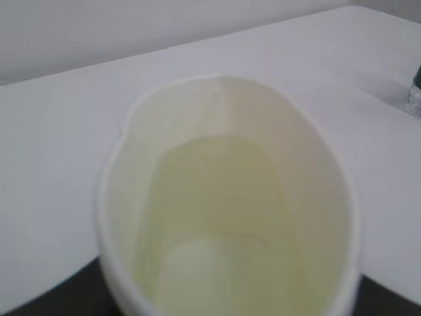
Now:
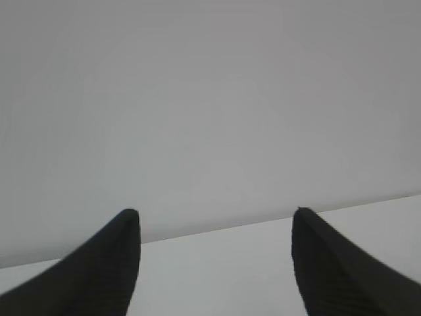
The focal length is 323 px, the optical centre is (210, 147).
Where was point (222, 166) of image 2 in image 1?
out of view
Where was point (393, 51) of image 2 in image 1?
out of view
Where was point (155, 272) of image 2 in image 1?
[26, 118]
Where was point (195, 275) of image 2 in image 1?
[87, 112]
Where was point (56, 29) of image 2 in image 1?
out of view
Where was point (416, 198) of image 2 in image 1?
[346, 11]
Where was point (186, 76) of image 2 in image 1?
out of view
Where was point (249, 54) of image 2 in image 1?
out of view
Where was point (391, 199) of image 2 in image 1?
[321, 15]
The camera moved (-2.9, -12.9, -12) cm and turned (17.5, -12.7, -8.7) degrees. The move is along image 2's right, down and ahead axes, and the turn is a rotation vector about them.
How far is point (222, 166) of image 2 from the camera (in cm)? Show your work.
In image 1: out of view, so can't triangulate
Depth ~ 53.3 cm
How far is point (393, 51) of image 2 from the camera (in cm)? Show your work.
In image 1: out of view, so can't triangulate
Depth ~ 52.0 cm
